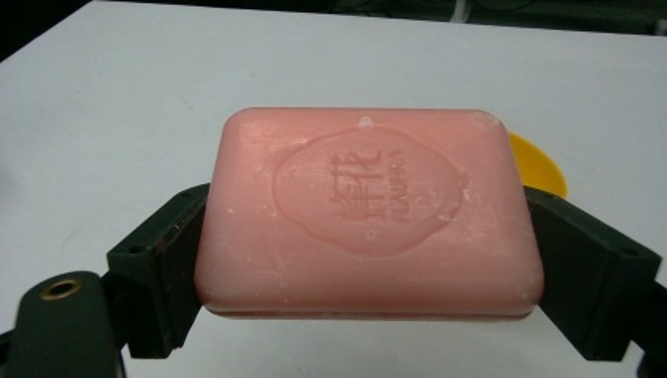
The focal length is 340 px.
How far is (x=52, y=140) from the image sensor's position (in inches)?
13.25

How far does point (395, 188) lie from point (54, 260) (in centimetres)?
28.4

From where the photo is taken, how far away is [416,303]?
71mm

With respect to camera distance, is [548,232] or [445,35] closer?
[548,232]

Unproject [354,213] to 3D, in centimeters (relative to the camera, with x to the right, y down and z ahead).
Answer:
(0.5, 0.5, 7.6)

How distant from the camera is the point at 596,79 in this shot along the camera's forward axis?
0.280 metres

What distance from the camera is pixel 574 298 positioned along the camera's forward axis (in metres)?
0.072

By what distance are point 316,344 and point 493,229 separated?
147mm

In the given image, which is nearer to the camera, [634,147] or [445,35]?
[634,147]

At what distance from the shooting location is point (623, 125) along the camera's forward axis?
25.0 centimetres

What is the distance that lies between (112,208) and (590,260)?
30.7 centimetres

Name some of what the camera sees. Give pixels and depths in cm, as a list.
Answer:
- pink soap (370, 213): 7.6 cm

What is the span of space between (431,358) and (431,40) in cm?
29.5

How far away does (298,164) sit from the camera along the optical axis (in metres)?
0.082

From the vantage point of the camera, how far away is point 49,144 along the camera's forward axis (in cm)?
33.4

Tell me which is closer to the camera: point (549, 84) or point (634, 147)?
point (634, 147)

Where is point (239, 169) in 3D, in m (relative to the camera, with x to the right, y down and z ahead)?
(-0.022, -0.005, 0.083)

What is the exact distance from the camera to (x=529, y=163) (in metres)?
0.183
